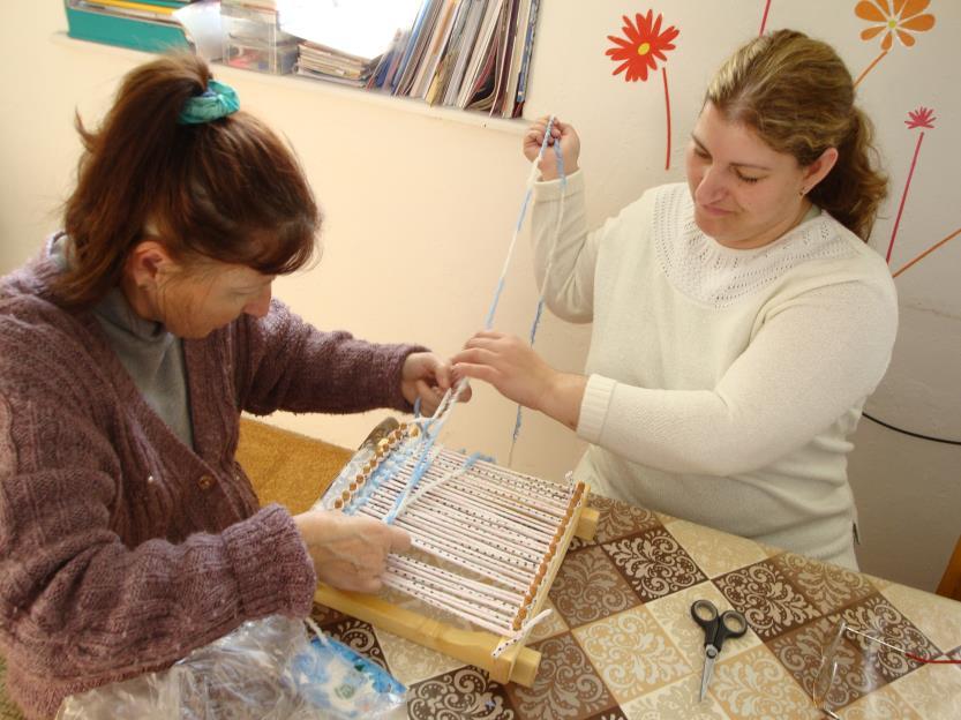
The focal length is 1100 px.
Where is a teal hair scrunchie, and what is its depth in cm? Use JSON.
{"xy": [209, 104], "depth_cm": 120.3}
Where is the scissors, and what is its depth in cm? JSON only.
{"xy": [715, 634], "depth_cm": 132.7}
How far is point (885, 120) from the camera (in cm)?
181.5
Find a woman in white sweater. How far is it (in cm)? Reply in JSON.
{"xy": [721, 307], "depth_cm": 163.0}
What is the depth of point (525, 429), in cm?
237.9
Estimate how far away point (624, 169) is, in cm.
201.0
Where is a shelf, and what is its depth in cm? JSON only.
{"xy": [321, 90], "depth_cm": 218.0}
